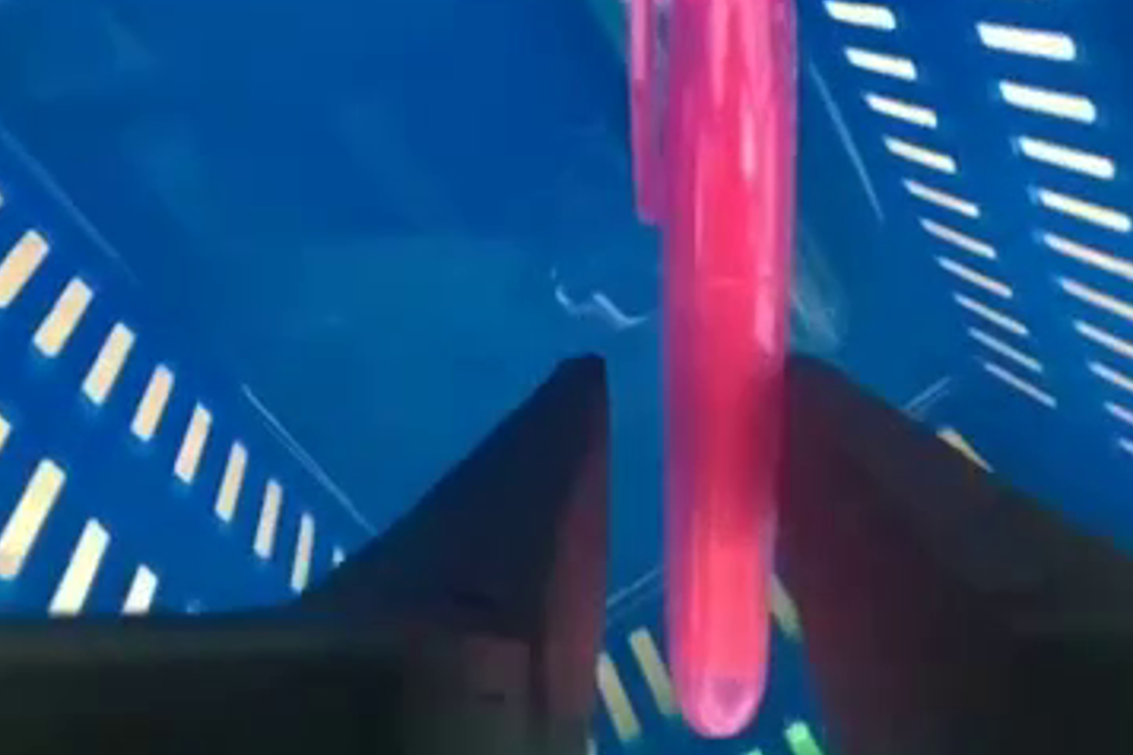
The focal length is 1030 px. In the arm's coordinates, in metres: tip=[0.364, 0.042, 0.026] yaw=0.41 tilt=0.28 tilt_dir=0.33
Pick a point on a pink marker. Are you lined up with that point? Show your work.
Pink marker: at (722, 283)
Spot straight below the gripper: (696, 399)
Error right in the picture ≈ -0.001 m
Error up in the picture ≈ 0.017 m
Picture right, in the arm's axes = (cos(yaw), sin(yaw)) = (cos(0.41), sin(0.41)) = (0.917, 0.399)
Picture up, in the arm's axes = (-sin(yaw), cos(yaw)) = (-0.399, 0.917)
Move = error right × picture right + error up × picture up = -0.001 × (0.917, 0.399) + 0.017 × (-0.399, 0.917) = (-0.008, 0.015) m
Goal = tip + move = (0.364, 0.042) + (-0.008, 0.015) = (0.356, 0.057) m
Distance to move = √((-0.008)² + 0.015²) = 0.017 m
Lined up (within 0.02 m)? 0.017 < 0.02, so yes
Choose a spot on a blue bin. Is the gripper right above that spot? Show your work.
Blue bin: at (226, 125)
Spot straight below the gripper: (696, 399)
Error right in the picture ≈ -0.046 m
Error up in the picture ≈ 0.023 m
Picture right, in the arm's axes = (cos(yaw), sin(yaw)) = (cos(0.41), sin(0.41)) = (0.917, 0.399)
Picture up, in the arm's axes = (-sin(yaw), cos(yaw)) = (-0.399, 0.917)
Move = error right × picture right + error up × picture up = -0.046 × (0.917, 0.399) + 0.023 × (-0.399, 0.917) = (-0.051, 0.003) m
Goal = tip + move = (0.364, 0.042) + (-0.051, 0.003) = (0.313, 0.045) m
Distance to move = √((-0.051)² + 0.003²) = 0.051 m
Lined up (within 0.02 m)? 0.051 ≥ 0.02, so no
